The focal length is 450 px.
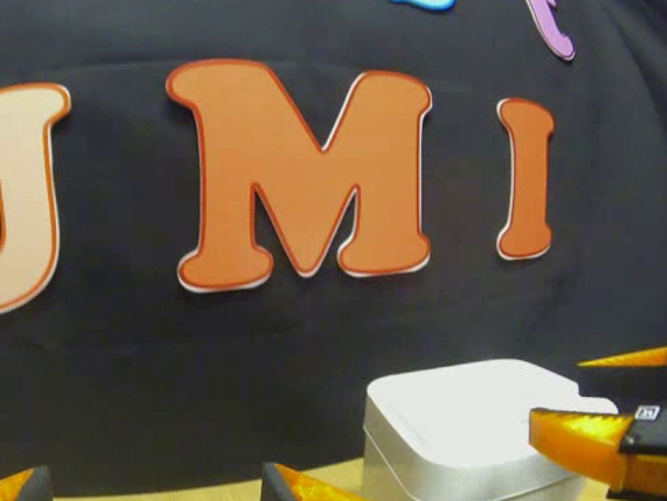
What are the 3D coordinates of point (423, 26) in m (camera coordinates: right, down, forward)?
(0.170, -0.365, 0.571)

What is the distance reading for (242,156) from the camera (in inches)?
18.25

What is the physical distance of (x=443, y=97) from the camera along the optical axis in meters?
0.595

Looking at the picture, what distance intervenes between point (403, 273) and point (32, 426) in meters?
0.542

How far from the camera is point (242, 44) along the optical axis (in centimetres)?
45.4

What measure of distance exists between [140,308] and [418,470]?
1.124 ft

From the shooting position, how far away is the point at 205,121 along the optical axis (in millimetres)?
437

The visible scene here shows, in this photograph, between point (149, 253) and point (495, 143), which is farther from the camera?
point (495, 143)

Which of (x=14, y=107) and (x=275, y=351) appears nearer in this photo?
(x=14, y=107)

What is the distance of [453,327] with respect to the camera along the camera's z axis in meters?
0.668

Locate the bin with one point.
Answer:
(455, 442)

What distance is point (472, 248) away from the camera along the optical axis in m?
0.656

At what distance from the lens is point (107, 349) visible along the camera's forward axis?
432 millimetres

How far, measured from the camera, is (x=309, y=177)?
1.672 ft

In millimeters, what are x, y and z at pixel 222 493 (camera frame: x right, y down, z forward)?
(-133, 409, 547)

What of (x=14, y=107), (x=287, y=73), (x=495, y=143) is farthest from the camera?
(x=495, y=143)

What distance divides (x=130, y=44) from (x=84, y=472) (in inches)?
24.92

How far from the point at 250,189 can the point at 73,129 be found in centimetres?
20.5
